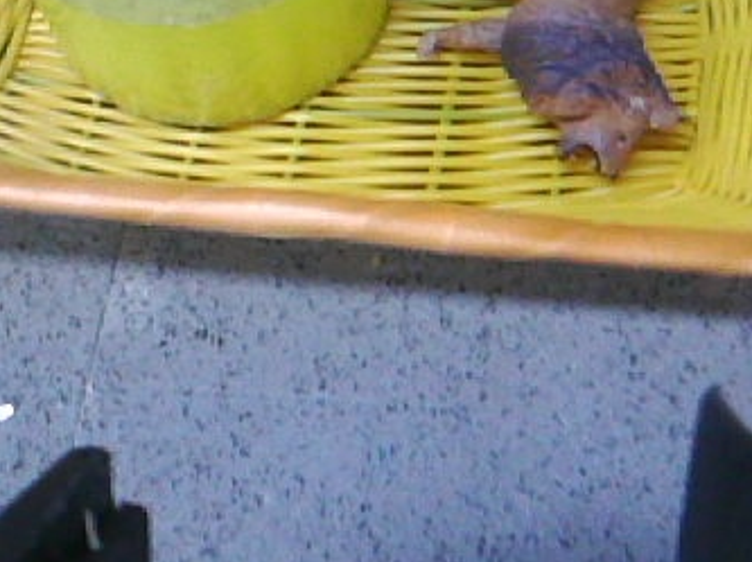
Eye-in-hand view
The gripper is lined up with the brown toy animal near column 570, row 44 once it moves 5 cm right and 1 cm up.
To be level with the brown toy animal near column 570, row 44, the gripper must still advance 20 cm.
